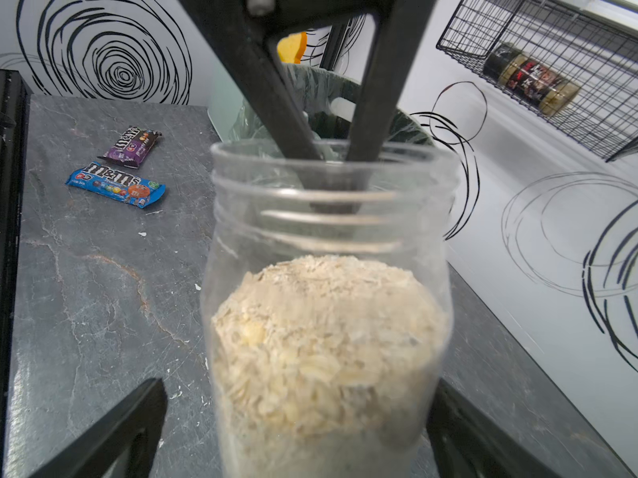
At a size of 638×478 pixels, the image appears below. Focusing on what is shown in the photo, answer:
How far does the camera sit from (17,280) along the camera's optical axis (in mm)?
277

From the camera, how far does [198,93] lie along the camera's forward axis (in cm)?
68.8

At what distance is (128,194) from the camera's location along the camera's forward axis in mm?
388

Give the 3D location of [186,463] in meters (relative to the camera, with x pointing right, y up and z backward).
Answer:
(-0.129, -0.203, -0.249)

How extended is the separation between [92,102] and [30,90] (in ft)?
0.459

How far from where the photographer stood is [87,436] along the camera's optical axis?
0.061 m

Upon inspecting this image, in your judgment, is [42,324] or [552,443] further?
[552,443]

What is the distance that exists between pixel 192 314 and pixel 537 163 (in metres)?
0.623

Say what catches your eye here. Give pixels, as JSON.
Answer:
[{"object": "clear plastic jar", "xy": [329, 215]}]

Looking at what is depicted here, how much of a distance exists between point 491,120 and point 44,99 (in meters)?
0.868

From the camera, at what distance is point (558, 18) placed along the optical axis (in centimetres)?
43.5

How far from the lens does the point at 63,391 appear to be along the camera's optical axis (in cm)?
24.0

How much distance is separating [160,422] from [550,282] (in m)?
0.644

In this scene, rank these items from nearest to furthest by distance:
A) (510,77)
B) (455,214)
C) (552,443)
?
(510,77), (552,443), (455,214)

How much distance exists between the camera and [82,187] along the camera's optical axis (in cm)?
37.4

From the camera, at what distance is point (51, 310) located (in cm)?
27.4

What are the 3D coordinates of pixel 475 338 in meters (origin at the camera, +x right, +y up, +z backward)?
(0.275, -0.165, -0.506)

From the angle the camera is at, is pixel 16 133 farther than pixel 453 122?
No
